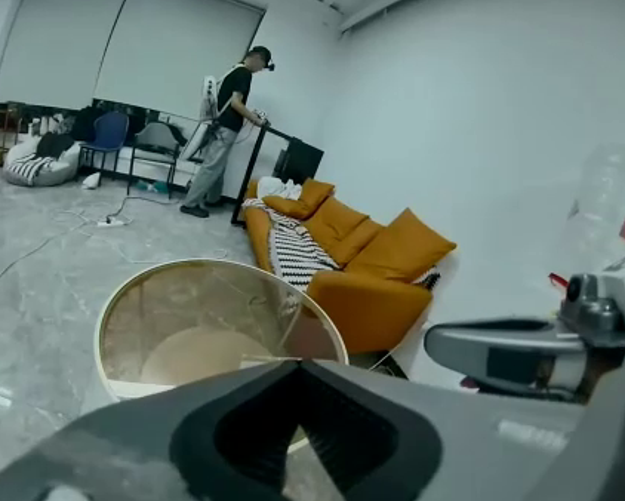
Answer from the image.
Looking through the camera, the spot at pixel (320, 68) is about 225.5 centimetres away.
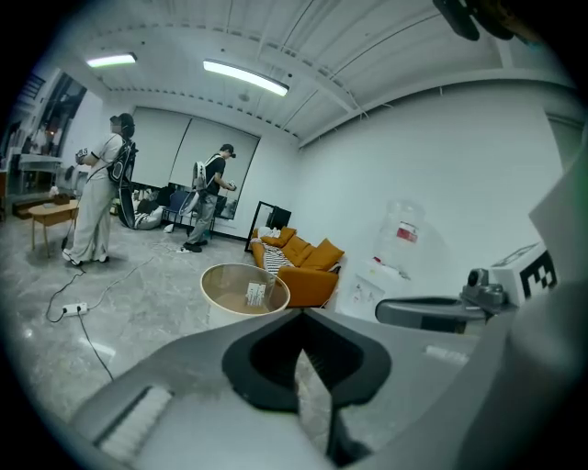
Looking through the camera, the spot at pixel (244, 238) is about 315.6 centimetres away.
